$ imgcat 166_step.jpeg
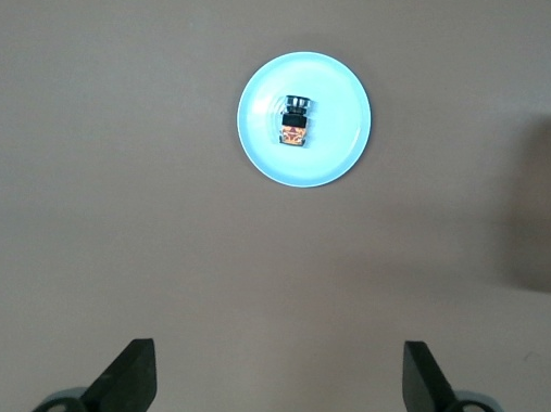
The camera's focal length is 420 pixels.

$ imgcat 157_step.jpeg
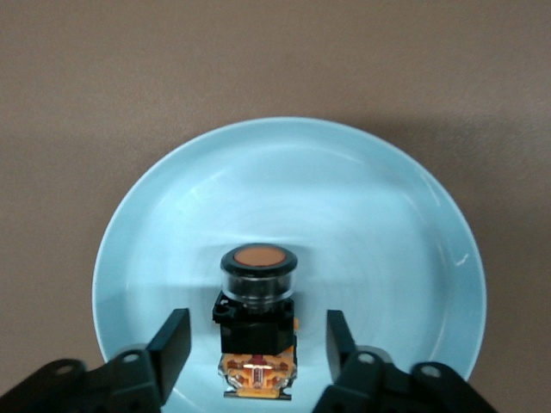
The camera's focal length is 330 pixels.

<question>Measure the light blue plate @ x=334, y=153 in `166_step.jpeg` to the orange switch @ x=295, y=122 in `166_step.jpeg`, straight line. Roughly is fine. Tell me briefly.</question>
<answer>Straight line: 7 cm.</answer>
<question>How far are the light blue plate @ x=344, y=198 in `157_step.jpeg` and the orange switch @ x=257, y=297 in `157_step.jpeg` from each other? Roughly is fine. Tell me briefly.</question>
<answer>~6 cm</answer>
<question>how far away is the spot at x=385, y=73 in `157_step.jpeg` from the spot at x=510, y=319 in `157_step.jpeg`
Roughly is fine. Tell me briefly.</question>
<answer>Best guess: 14 cm.</answer>
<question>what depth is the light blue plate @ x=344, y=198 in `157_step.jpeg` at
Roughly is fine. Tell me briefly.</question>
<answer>That's 16 cm.</answer>
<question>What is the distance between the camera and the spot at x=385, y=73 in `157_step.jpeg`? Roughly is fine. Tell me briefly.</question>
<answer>15 cm, roughly.</answer>
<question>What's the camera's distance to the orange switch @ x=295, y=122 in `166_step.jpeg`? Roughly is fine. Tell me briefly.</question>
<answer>Its depth is about 57 cm.</answer>
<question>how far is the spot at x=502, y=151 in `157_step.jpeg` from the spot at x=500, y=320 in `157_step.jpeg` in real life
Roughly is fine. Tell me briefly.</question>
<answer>Looks like 9 cm.</answer>
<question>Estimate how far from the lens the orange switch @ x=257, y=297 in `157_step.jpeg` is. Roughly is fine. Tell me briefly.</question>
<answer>It's 14 cm away.</answer>
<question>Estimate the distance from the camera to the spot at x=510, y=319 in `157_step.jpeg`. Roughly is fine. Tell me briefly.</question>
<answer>Looks like 17 cm.</answer>
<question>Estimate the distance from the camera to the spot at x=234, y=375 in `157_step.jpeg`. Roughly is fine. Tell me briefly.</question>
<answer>15 cm from the camera.</answer>
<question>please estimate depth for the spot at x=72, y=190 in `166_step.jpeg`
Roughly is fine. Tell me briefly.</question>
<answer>66 cm from the camera.</answer>
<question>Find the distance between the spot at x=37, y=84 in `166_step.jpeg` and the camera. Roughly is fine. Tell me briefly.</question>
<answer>About 64 cm.</answer>
